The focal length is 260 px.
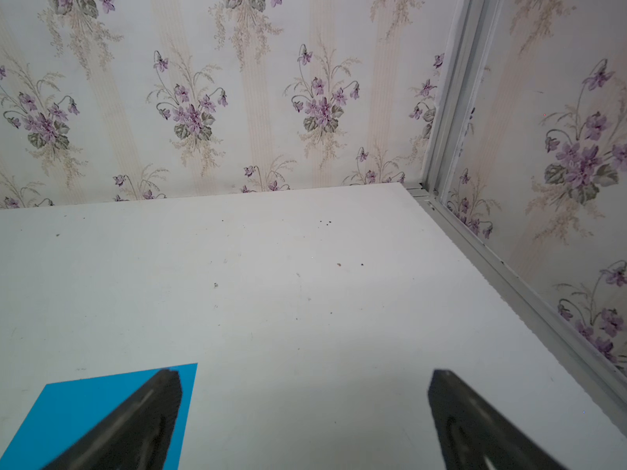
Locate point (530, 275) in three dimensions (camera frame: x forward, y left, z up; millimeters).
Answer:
(368, -288, -50)

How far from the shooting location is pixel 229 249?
1.117 feet

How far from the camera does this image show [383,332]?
24.7 centimetres

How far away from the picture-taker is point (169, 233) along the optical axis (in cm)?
36.9

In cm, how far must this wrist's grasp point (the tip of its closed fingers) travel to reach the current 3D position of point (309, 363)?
13.7

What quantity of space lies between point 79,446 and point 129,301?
9.86 inches

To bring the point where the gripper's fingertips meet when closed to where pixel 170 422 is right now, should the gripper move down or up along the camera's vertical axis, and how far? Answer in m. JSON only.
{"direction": "down", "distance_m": 0.028}

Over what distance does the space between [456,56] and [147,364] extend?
579 millimetres

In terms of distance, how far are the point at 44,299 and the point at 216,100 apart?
0.354 metres

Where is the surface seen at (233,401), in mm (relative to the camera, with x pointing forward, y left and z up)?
(197, 61, -117)

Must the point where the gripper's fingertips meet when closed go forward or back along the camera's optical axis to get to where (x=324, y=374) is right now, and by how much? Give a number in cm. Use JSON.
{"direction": "forward", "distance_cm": 12.0}

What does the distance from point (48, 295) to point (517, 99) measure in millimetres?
621

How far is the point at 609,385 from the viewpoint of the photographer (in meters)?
0.254

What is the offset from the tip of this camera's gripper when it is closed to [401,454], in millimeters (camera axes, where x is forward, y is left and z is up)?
(80, -61, -83)

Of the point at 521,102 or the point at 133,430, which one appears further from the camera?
the point at 521,102

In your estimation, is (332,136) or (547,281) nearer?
(547,281)

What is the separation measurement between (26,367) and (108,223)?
0.225 meters

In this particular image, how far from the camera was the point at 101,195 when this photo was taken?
0.466m

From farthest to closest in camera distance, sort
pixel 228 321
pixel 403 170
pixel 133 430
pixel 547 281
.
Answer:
1. pixel 403 170
2. pixel 547 281
3. pixel 228 321
4. pixel 133 430

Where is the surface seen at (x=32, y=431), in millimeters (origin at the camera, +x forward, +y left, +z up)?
(177, 201, -130)

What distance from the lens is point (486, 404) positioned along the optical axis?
0.086 metres

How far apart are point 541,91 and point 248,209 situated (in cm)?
41.6

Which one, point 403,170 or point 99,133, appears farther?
point 403,170

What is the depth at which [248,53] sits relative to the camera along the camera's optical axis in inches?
16.59

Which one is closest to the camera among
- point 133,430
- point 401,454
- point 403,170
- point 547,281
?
point 133,430

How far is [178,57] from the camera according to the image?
1.309 ft

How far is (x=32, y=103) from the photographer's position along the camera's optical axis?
388mm
